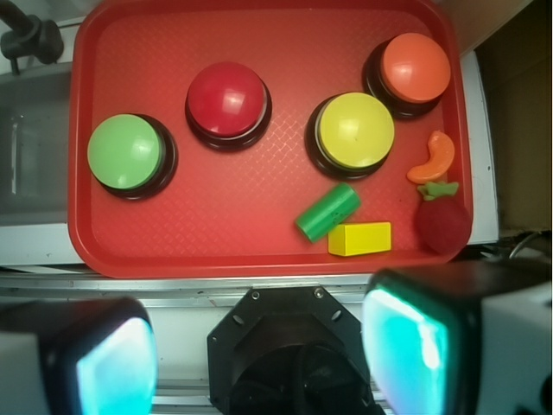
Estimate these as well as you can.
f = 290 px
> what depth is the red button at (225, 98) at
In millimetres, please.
252
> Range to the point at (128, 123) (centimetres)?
25.7
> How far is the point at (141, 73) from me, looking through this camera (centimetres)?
29.0
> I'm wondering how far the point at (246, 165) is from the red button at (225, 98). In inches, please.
2.6
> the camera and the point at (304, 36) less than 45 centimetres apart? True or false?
True
